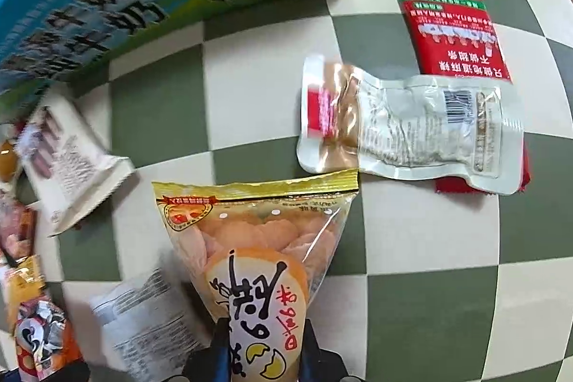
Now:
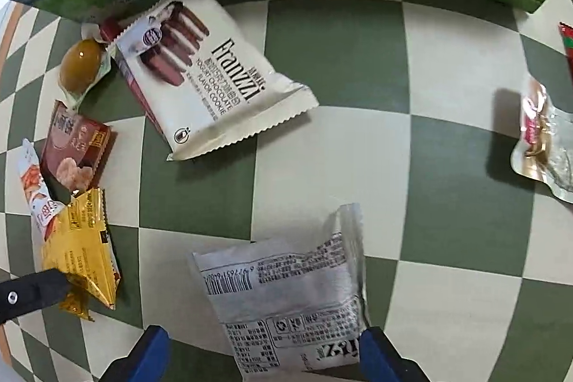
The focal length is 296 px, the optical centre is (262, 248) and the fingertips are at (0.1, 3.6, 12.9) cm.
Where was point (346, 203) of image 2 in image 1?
[166, 243]
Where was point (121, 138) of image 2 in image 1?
[40, 215]
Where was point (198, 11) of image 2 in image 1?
[57, 113]
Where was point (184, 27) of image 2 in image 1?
[49, 130]
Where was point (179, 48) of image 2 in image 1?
[48, 148]
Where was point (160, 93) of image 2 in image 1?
[42, 186]
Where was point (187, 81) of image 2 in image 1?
[53, 174]
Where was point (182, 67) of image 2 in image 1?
[50, 164]
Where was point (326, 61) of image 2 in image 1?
[145, 125]
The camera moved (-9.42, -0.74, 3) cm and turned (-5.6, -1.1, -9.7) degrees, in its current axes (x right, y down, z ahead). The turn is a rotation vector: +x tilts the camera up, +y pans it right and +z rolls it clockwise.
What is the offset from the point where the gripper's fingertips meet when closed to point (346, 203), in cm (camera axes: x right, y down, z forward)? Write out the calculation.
Match in image 1: (166, 243)
Lens distortion: small
With the camera's turn undone = (166, 243) rotated by (5.6, 1.1, 9.7) degrees = (176, 198)
Disparity in x = 176 - 346 = -170 px
Pixels from centre = 176 - 262 = -86 px
Depth = (focal length · move right - pixels from centre · move ahead) / disparity = (296 · (-9.42) - (-86) · 3) / (-170) = (-2788.32 - (-258)) / (-170) = -2530.32 / (-170) = 14.9 cm
Right of the camera ≈ 4.4 cm
Down from the camera ≈ -2.4 cm
Offset = (right, down, depth) - fingertips = (4.4, -2.4, 14.9) - (0.1, 3.6, 12.9) = (4.3, -6.0, 2.0) cm
Would the fingertips close on that exact spot? no
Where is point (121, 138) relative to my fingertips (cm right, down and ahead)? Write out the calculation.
Match in image 1: (40, 215)
Lens distortion: too large to triangulate
Depth by eye ≈ 20.2 cm
Right of the camera ≈ -11.1 cm
Down from the camera ≈ -8.6 cm
Offset = (right, down, depth) - fingertips = (-11.1, -8.6, 20.2) - (0.1, 3.6, 12.9) = (-11.2, -12.2, 7.3) cm
Would the fingertips close on that exact spot? no
